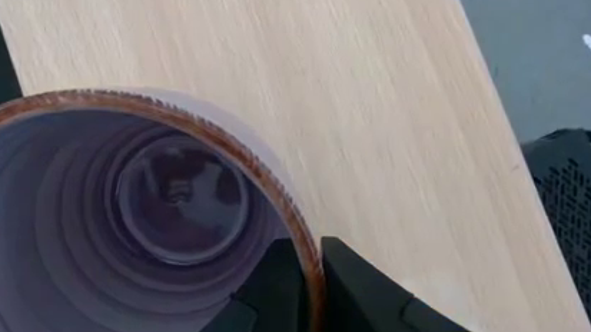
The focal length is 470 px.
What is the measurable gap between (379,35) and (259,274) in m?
0.152

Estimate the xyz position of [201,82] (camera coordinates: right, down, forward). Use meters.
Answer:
(-0.040, -0.035, 0.196)

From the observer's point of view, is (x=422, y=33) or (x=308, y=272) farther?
(x=422, y=33)

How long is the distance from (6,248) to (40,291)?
1.6 centimetres

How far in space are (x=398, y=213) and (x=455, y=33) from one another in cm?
8.4

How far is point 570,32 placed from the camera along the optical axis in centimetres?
127.6

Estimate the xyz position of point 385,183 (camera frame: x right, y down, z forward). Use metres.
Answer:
(0.038, 0.008, 0.201)

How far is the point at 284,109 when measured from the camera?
199mm

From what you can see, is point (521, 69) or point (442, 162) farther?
point (521, 69)

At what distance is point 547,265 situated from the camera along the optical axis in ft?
0.678

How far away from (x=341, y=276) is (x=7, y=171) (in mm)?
85

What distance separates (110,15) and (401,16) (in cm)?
12.6

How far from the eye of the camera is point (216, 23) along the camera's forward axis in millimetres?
199

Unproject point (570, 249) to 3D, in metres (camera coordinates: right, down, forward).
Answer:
(0.371, 0.114, 0.651)

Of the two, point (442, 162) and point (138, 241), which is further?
point (442, 162)

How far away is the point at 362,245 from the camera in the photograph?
7.78 inches

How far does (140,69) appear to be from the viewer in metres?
0.193

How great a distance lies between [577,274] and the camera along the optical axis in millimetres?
648

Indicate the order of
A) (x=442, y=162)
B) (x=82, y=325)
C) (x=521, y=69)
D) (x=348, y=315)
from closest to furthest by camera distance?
(x=348, y=315), (x=82, y=325), (x=442, y=162), (x=521, y=69)

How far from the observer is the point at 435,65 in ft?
0.686

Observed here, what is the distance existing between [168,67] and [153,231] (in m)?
0.079

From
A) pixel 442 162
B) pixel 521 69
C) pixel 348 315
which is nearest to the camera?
pixel 348 315

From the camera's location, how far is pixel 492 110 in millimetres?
210
